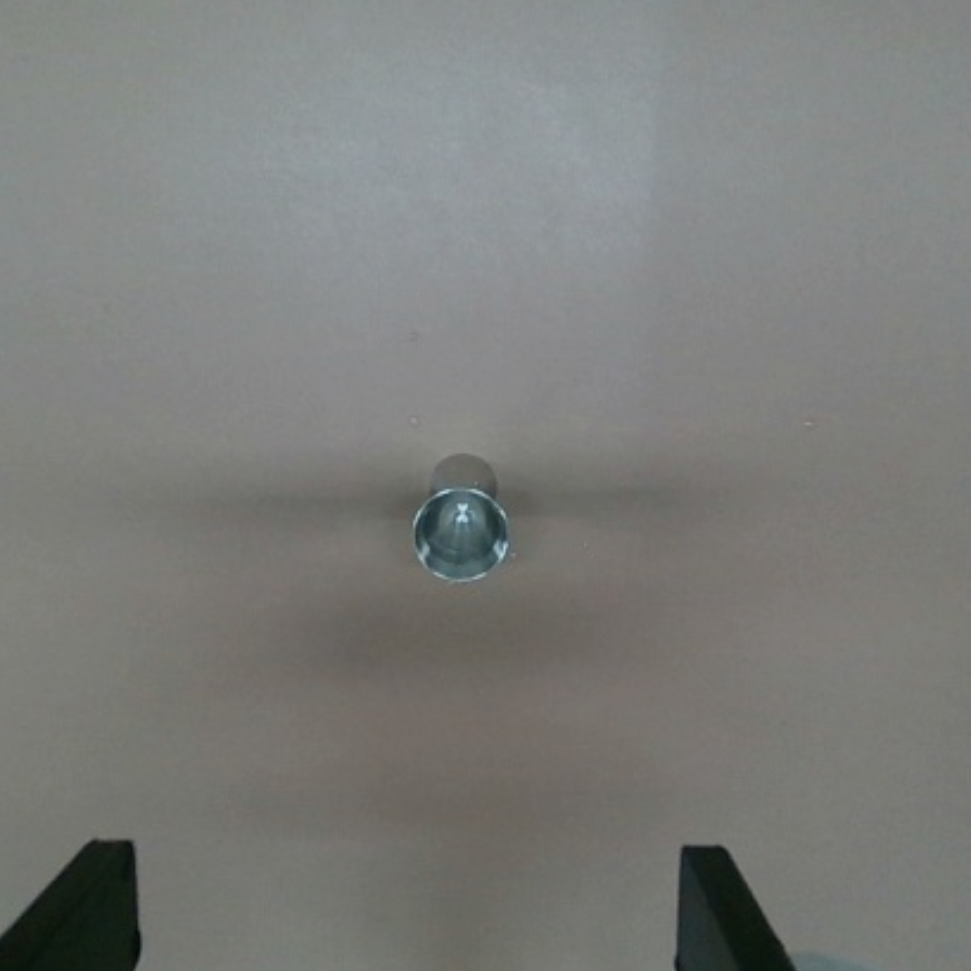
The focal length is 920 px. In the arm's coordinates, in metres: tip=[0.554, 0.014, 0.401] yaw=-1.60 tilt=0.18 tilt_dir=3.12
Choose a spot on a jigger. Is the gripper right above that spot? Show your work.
Jigger: pixel (464, 530)
Where the gripper would land: (451, 435)
Error right in the picture ~ 0.008 m
Error up in the picture ~ -0.031 m
Picture right, in the arm's axes = (cos(yaw), sin(yaw)) = (cos(-1.60), sin(-1.60)) = (-0.029, -1.000)
Picture up, in the arm's axes = (-sin(yaw), cos(yaw)) = (1.000, -0.029)
Move = error right * picture right + error up * picture up = 0.008 * (-0.029, -1.000) + (-0.031) * (1.000, -0.029) = (-0.031, -0.007) m
Goal = tip + move = (0.554, 0.014) + (-0.031, -0.007) = (0.523, 0.007) m
Distance to move = sqrt((-0.031)**2 + (-0.007)**2) = 0.032 m
Lined up (within 0.02 m)? 0.032 >= 0.02, so no
